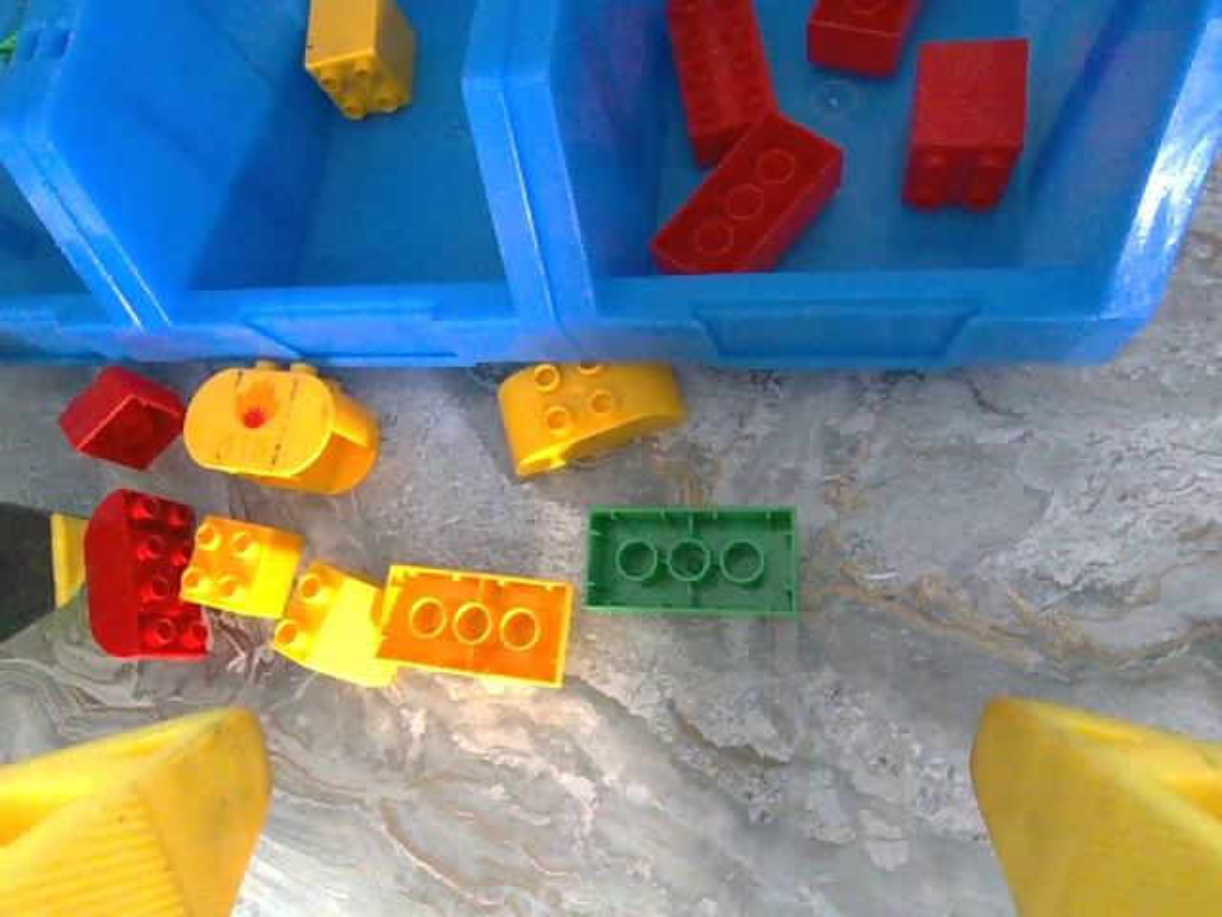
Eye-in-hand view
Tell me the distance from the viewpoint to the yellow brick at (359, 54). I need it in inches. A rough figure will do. Roughly 12 inches from the viewpoint.
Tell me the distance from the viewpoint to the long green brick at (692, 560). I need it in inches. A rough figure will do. Roughly 9 inches from the viewpoint.
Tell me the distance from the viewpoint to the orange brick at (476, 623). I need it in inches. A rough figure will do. Roughly 9 inches from the viewpoint.
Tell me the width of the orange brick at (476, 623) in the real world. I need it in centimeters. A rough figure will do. It measures about 3 centimeters.
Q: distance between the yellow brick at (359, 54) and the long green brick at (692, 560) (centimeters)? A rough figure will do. Close to 24 centimeters.
